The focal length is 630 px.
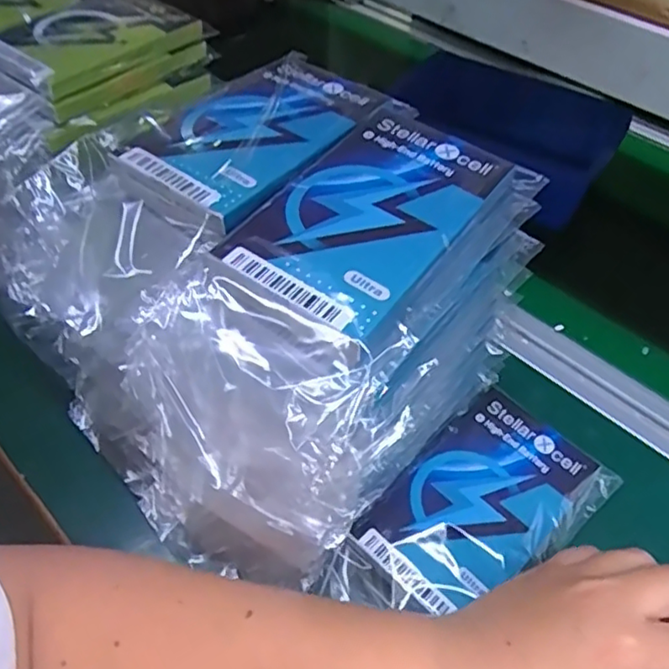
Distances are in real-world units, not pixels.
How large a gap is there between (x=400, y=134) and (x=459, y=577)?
0.223 m

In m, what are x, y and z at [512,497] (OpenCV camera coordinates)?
(0.098, 0.090, 0.345)

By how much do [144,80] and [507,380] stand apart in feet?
1.073

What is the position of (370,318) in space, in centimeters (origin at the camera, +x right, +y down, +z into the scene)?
(1.4, -0.6, 23.9)

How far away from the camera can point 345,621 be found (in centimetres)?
27.0

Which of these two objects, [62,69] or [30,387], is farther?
[30,387]

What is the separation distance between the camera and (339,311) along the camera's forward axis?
9.48 inches

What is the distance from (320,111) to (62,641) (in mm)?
272

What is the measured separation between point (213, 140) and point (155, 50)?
0.589 ft

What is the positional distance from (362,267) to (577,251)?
553 millimetres

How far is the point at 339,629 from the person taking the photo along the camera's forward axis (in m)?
0.267

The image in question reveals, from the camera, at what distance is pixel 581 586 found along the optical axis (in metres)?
0.259

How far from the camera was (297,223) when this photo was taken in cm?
26.6

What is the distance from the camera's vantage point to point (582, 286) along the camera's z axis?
2.524 ft

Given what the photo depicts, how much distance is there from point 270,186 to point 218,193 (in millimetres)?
24

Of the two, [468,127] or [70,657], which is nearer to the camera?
[70,657]

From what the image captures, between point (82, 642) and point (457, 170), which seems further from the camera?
point (457, 170)

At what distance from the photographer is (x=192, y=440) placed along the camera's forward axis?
0.270 metres

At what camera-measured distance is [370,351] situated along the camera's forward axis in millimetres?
233

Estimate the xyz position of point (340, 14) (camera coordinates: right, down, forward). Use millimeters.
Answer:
(8, -428, 837)

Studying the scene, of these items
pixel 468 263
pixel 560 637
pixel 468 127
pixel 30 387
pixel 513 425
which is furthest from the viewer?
pixel 468 127

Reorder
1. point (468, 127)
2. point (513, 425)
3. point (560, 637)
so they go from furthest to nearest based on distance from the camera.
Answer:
point (468, 127)
point (513, 425)
point (560, 637)

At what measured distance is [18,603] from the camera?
25.8 centimetres
